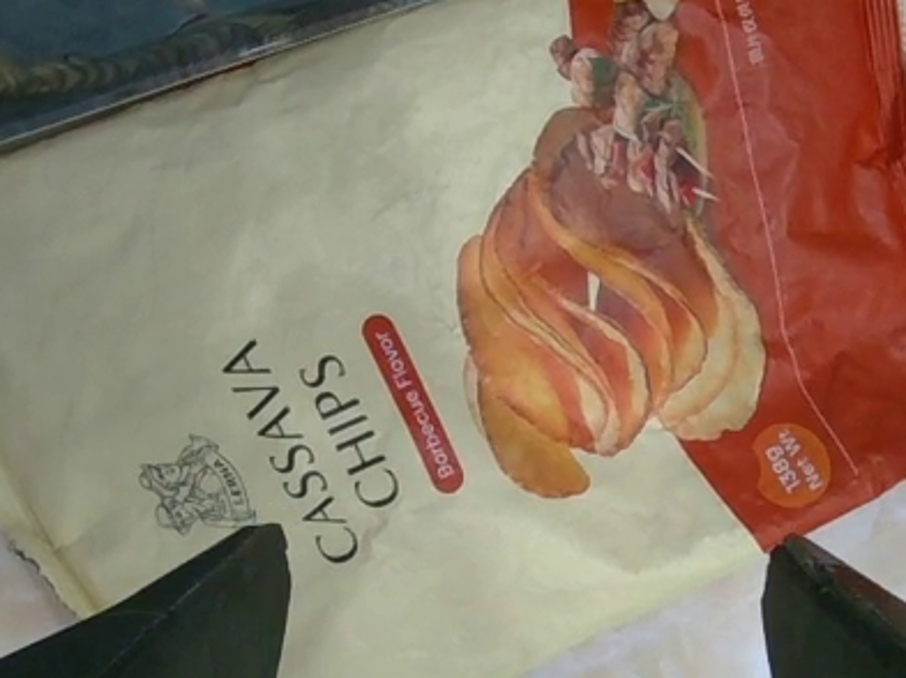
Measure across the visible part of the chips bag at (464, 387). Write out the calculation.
Real size ≈ 18.0 cm
Edges: (340, 36), (557, 649)
Apparent size = √((557 - 340)² + (649 - 36)²) = 650 px
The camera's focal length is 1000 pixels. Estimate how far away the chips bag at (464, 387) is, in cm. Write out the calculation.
Depth = focal length · real size / apparent size = 1000 · 18.0 / 650 = 27.7 cm
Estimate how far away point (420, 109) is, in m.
0.25
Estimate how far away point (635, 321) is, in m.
0.29
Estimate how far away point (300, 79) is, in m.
0.24
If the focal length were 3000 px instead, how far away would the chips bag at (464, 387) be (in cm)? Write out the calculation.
Depth = focal length · real size / apparent size = 3000 · 18.0 / 650 = 83.1 cm
